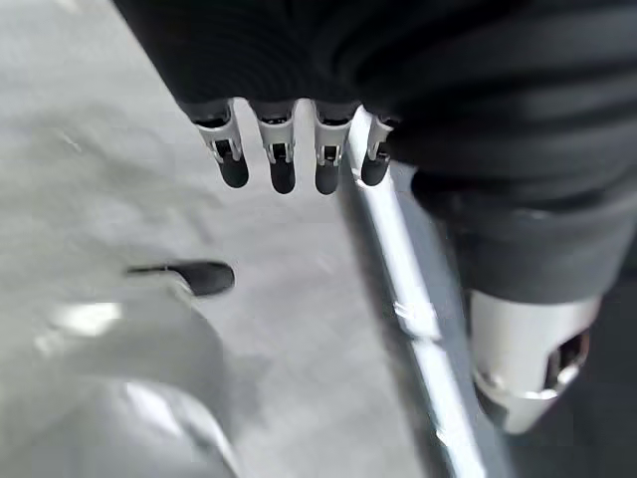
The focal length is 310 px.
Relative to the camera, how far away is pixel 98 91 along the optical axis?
0.575 meters

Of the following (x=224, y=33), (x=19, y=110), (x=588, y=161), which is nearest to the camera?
(x=588, y=161)

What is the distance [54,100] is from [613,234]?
2.567 feet

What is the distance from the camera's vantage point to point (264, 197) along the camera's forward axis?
2.119 ft

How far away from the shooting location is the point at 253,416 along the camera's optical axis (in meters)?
0.583

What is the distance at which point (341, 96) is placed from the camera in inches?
3.26

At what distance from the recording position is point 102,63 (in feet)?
1.917

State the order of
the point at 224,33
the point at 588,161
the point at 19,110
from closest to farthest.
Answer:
the point at 588,161 < the point at 224,33 < the point at 19,110

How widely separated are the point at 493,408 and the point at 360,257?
2.047 feet

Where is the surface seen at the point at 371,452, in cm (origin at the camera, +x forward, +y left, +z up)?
(65.1, -9.6, -41.1)

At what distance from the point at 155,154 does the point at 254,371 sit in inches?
17.88

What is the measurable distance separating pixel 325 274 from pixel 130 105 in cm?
50.0

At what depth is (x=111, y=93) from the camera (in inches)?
22.94

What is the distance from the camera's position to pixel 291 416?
60.7 centimetres

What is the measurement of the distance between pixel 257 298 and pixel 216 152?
48.4cm

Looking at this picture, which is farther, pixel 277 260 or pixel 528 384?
pixel 277 260

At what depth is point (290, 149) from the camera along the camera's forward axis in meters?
0.180

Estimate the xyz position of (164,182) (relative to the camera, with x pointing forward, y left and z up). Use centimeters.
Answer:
(58.8, 30.4, 14.0)

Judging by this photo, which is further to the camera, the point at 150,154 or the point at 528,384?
the point at 150,154

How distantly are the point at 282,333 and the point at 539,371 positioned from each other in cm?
58.9

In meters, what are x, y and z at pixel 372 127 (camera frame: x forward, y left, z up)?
(0.141, -0.021, 0.059)

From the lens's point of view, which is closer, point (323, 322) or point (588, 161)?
point (588, 161)

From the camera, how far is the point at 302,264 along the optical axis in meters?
0.653
